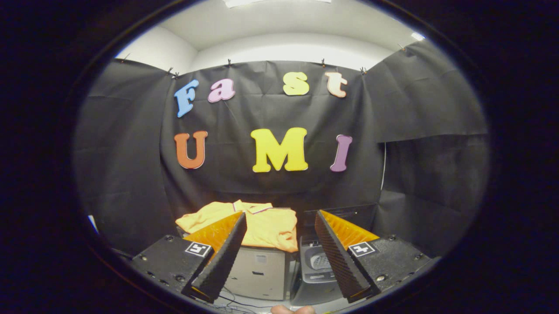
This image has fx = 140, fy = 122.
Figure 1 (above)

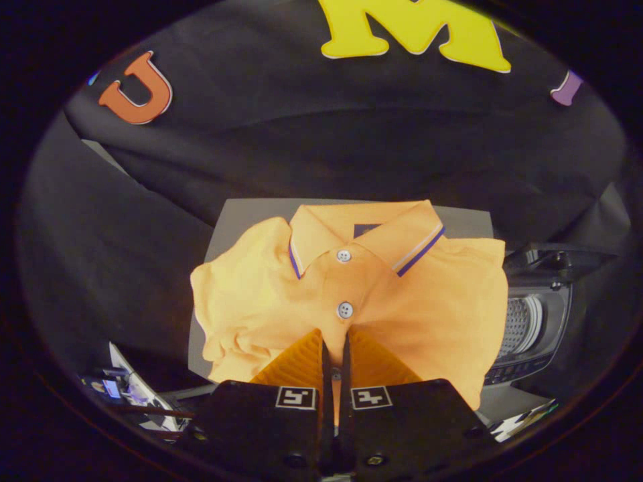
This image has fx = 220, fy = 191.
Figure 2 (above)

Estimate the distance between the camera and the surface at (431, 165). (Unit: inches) 24.3
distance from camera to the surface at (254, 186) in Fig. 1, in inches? 37.4
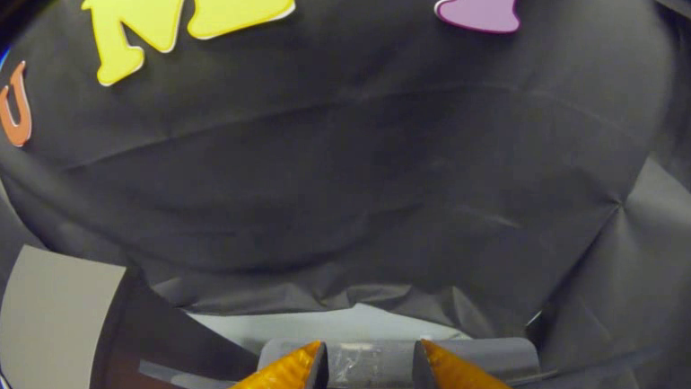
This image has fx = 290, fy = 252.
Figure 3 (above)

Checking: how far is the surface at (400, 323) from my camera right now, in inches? 34.9
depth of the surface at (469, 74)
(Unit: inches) 15.0
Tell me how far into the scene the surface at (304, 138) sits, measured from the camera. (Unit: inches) 18.5
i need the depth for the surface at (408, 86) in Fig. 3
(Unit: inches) 15.9
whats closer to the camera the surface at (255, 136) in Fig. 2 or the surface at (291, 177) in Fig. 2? surface at (255, 136) in Fig. 2
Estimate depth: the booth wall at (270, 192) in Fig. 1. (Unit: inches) 37.8
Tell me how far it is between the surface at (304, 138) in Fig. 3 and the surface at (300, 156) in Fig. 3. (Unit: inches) 1.7
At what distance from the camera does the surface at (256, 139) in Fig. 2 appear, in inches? 21.6
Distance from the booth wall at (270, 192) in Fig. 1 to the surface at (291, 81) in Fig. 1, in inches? 35.8
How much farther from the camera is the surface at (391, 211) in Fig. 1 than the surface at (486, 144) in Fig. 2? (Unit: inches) 9.2
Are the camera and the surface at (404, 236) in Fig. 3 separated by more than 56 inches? No.
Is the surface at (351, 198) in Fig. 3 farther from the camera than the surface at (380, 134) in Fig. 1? No.
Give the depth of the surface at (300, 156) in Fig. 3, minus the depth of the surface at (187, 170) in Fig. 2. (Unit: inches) -7.5
